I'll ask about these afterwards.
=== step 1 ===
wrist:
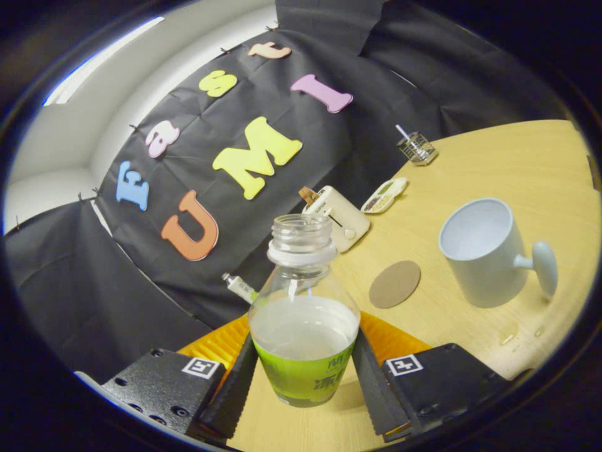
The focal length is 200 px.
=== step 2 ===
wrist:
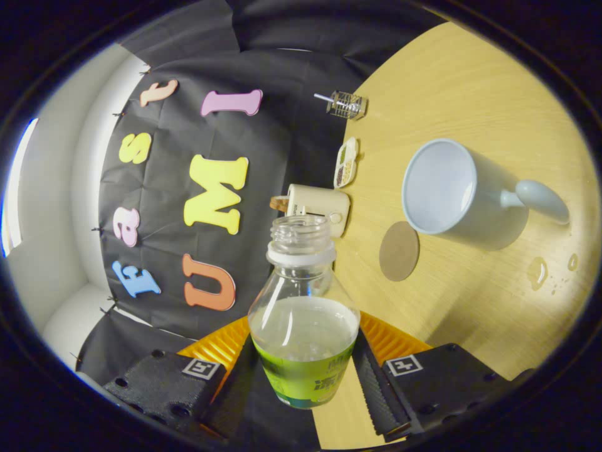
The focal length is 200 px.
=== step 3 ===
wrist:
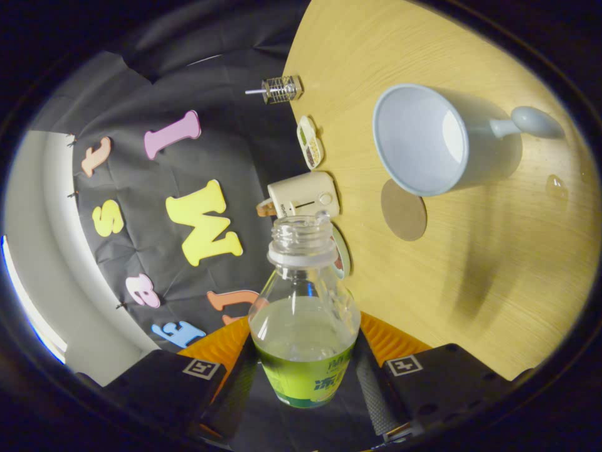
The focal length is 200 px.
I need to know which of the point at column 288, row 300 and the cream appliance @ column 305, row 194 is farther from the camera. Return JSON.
{"value": "cream appliance @ column 305, row 194"}
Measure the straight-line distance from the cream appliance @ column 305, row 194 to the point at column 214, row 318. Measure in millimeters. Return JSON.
{"value_mm": 874}
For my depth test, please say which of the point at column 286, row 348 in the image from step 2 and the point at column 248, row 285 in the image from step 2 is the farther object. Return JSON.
{"value": "point at column 248, row 285 in the image from step 2"}
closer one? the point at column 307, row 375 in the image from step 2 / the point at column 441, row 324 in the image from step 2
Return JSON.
{"value": "point at column 307, row 375 in the image from step 2"}
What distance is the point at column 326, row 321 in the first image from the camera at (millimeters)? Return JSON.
{"value_mm": 88}
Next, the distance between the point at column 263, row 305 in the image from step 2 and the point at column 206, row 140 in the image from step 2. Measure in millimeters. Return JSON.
{"value_mm": 903}
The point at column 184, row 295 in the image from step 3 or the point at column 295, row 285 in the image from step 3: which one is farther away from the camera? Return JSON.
{"value": "point at column 184, row 295 in the image from step 3"}
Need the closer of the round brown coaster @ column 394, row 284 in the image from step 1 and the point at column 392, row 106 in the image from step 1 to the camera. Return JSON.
{"value": "round brown coaster @ column 394, row 284 in the image from step 1"}
